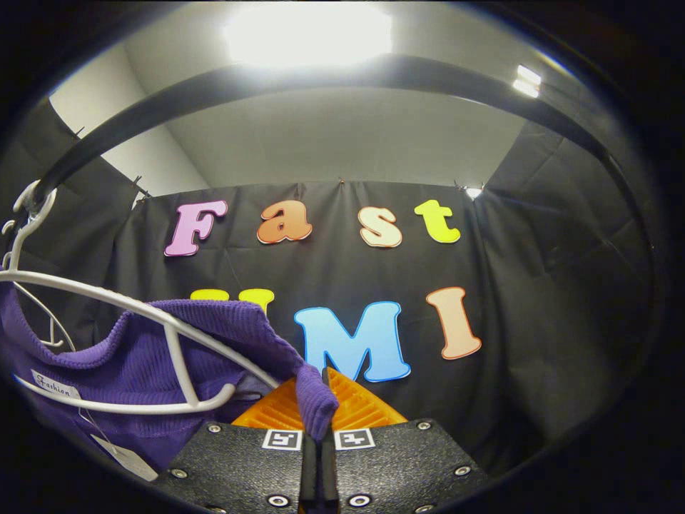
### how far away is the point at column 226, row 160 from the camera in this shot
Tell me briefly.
1983 mm, roughly.

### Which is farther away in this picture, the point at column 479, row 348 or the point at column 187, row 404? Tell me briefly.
the point at column 479, row 348

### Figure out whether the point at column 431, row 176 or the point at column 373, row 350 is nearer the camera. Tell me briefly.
The point at column 373, row 350 is nearer the lens.

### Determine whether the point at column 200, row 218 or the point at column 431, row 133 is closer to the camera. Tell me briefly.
The point at column 200, row 218 is nearer.

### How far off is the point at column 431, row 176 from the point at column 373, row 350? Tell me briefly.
It comes to 2637 mm.

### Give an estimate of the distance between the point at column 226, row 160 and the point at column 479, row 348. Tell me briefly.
I'd say 2643 mm.

